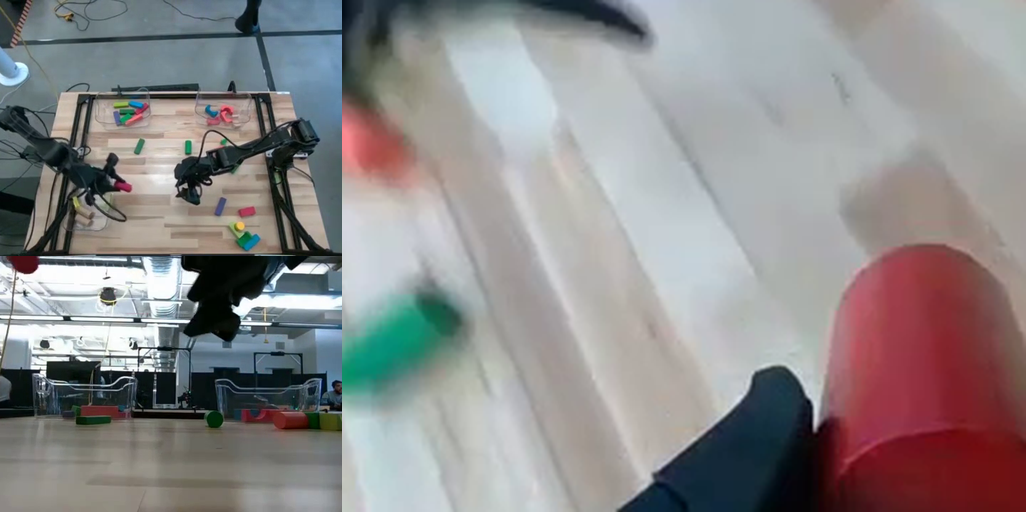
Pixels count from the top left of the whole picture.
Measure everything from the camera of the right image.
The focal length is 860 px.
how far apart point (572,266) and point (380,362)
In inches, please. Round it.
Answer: Just about 4in.
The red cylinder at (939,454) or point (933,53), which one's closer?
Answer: Going with the red cylinder at (939,454).
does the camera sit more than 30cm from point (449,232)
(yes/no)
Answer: yes
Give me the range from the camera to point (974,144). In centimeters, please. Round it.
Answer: It's 34cm away.
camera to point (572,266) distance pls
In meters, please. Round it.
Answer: Approximately 0.43m.
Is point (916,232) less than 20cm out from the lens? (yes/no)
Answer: no
